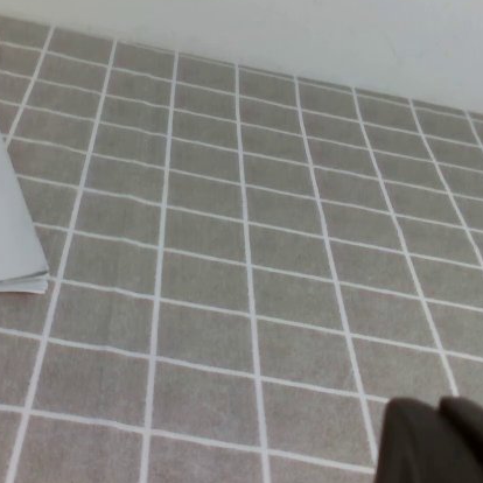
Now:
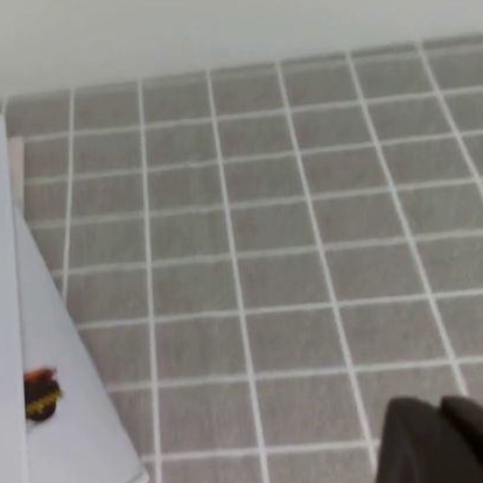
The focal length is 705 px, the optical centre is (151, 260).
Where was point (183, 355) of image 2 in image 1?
[104, 218]
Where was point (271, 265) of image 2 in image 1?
[198, 184]
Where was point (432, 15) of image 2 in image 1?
[370, 68]
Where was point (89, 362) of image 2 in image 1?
[17, 191]
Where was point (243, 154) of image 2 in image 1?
[192, 110]
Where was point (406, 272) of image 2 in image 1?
[310, 219]
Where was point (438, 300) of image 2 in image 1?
[331, 242]
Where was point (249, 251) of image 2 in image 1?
[181, 170]
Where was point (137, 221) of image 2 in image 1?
[87, 122]
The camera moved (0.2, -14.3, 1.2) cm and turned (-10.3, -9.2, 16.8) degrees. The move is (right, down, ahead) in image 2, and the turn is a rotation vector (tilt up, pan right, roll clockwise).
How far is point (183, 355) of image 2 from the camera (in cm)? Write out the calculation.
In image 1: (104, 218)
Lens distortion: small
Without the rotation = (104, 218) rotated by (10.3, 9.2, -16.8) degrees = (187, 89)
Parallax in y = 89 − 355 = -266 px
Pixels from centre = 89 − 260 = -171 px
Depth = (focal length × move down − pixels from centre × move ahead) / parallax = (705 × (-14.3) − (-171) × 1.2) / (-266) = (-10081.5 − (-205.2)) / (-266) = -9876.3 / (-266) = 37.1 cm
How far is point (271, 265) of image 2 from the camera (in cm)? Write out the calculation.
In image 1: (198, 184)
Lens distortion: small
Without the rotation = (198, 184) rotated by (10.3, 9.2, -16.8) degrees = (272, 22)
Parallax in y = 22 − 265 = -243 px
Pixels from centre = 22 − 260 = -238 px
Depth = (focal length × move down − pixels from centre × move ahead) / parallax = (705 × (-14.3) − (-238) × 1.2) / (-243) = (-10081.5 − (-285.6)) / (-243) = -9795.9 / (-243) = 40.3 cm
